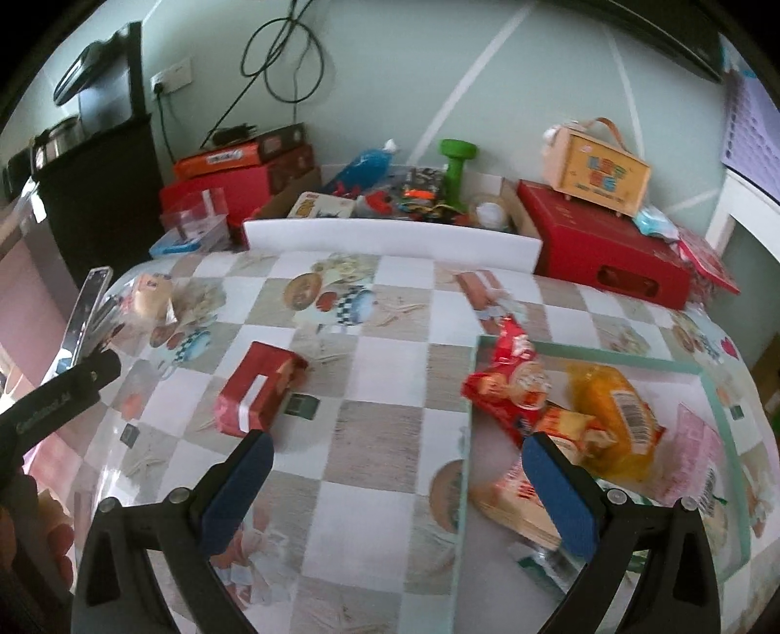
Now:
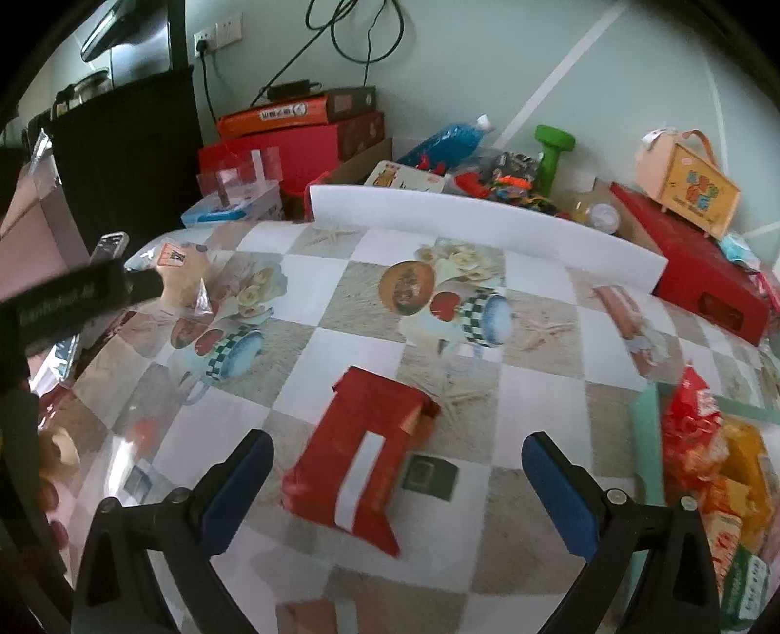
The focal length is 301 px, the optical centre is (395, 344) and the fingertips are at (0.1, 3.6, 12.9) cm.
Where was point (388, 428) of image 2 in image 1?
[270, 372]
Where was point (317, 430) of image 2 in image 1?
[231, 378]
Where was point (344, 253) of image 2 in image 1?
[264, 272]
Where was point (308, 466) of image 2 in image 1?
[224, 397]
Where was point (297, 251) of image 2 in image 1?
[233, 274]
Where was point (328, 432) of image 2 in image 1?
[237, 377]
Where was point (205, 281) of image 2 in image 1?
[172, 300]
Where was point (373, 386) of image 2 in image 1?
[265, 350]
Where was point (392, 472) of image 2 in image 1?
[269, 396]
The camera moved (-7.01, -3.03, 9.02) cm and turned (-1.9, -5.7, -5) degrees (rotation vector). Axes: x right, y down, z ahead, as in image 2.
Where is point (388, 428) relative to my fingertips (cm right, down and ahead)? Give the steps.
Match in image 1: (270, 372)
Lens distortion: too large to triangulate
Estimated depth ≈ 12.7 cm
Right of the camera = (x − centre x) × depth / focal length = (388 − 395) × 12.7 / 301 = -0.3 cm
Down from the camera = (y − centre y) × depth / focal length = (428 − 344) × 12.7 / 301 = 3.5 cm
From the fingertips = (right, down, depth) − fingertips = (-0.3, 3.5, 12.7) − (0.1, 3.6, 12.9) = (-0.4, -0.1, -0.2) cm
If I closed now, would that point be between the fingertips? yes
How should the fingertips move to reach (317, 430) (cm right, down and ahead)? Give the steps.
Match in image 1: (231, 378)
Lens distortion: significant, but it mostly cancels in the depth
With the camera's turn undone = (231, 378) rotated by (1.9, 5.7, 5) degrees = (266, 354)
Shift in y = 354 − 430 = -76 px
Pixels from centre = 354 − 344 = 10 px
Depth = (focal length × move down − pixels from centre × move ahead) / shift = (301 × (-3.03) − 10 × 9.02) / (-76) = (-912.03 − 90.2) / (-76) = -1002.23 / (-76) = 13.2 cm
Right of the camera ≈ -3.6 cm
Down from the camera ≈ 4.0 cm
From the fingertips = (right, down, depth) − fingertips = (-3.6, 4.0, 13.2) − (0.1, 3.6, 12.9) = (-3.7, 0.4, 0.3) cm
If I closed now, would that point be between the fingertips? maybe
